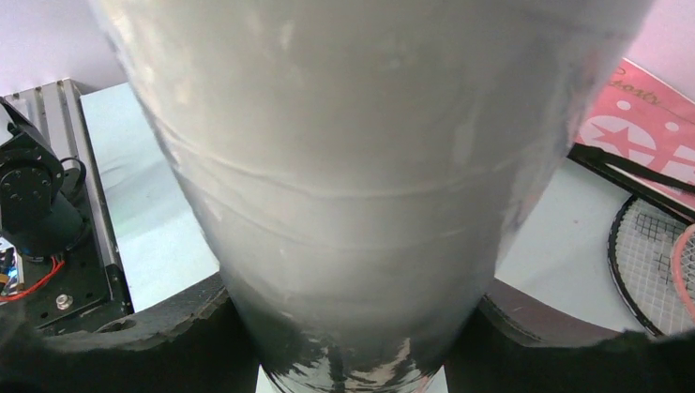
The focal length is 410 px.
For my depth test, please say which of the point at (290, 258) and the point at (28, 299) is the farther object.
point at (28, 299)
What distance separates the point at (400, 321) from the camera, in inches? Digits only.
3.2
depth from camera for the point at (183, 337)
I need it in inches. Digits only.
2.9
What's the distance between the point at (614, 280) and the point at (389, 358), in inches? Digits only.
15.8
